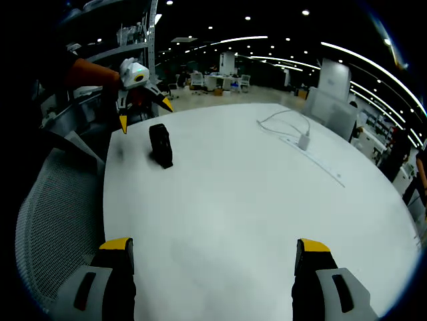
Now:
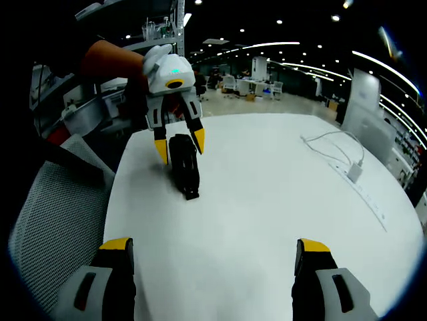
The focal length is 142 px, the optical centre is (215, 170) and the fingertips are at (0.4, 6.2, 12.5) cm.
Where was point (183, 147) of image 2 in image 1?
[159, 132]
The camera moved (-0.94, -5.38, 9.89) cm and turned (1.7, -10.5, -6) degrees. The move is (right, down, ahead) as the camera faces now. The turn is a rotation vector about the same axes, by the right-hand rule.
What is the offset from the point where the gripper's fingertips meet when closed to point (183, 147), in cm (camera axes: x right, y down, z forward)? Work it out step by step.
In image 1: (159, 132)
Lens distortion: too large to triangulate
Depth by eye: about 22.3 cm
Right of the camera: about -5.2 cm
Down from the camera: about -3.8 cm
Offset = (right, down, depth) - fingertips = (-5.2, -3.8, 22.3) - (0.4, 6.2, 12.5) = (-5.6, -10.0, 9.8) cm
Is that point where the fingertips would close? no
